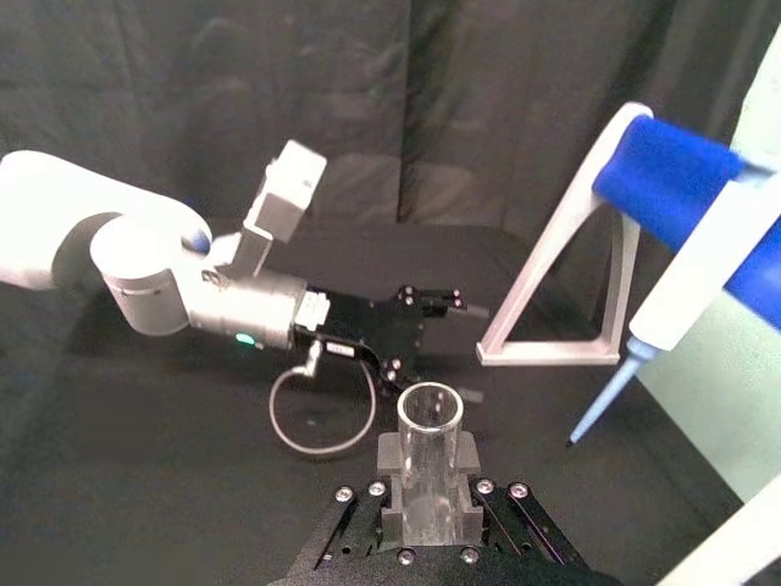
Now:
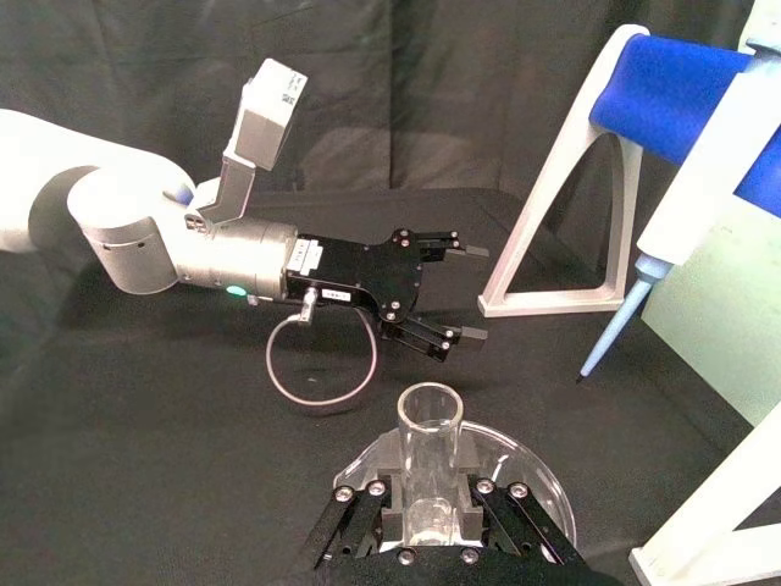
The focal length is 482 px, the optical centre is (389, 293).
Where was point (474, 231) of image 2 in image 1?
[477, 274]
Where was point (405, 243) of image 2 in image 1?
[409, 300]
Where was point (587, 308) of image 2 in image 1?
[582, 361]
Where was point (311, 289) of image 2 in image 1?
[317, 343]
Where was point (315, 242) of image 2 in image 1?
[323, 295]
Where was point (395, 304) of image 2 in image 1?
[396, 362]
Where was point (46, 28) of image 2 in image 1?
[76, 57]
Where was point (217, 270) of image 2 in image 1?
[228, 319]
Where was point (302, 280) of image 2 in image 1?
[308, 333]
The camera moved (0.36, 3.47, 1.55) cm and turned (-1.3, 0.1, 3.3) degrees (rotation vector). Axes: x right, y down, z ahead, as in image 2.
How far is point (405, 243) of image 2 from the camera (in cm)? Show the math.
Match in image 1: (409, 300)
Lens distortion: small
Corrected for the turn = (409, 300) rotated by (1.3, -0.1, -3.3) degrees = (408, 288)
Disparity in y = 288 - 243 = 45 px
Pixels from centre = 288 - 293 = -5 px
Depth = (focal length * move down - pixels from centre * move ahead) / disparity = (482 * 3.47 - (-5) * 1.55) / 45 = (1672.54 - (-7.75)) / 45 = 1680.29 / 45 = 37.3 cm
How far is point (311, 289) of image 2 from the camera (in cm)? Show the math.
Match in image 1: (317, 343)
Lens distortion: small
Corrected for the turn = (317, 343) rotated by (1.3, -0.1, -3.3) degrees = (319, 336)
Disparity in y = 336 - 289 = 47 px
Pixels from centre = 336 - 293 = 43 px
Depth = (focal length * move down - pixels from centre * move ahead) / disparity = (482 * 3.47 - 43 * 1.55) / 47 = (1672.54 - 66.65) / 47 = 1605.89 / 47 = 34.2 cm
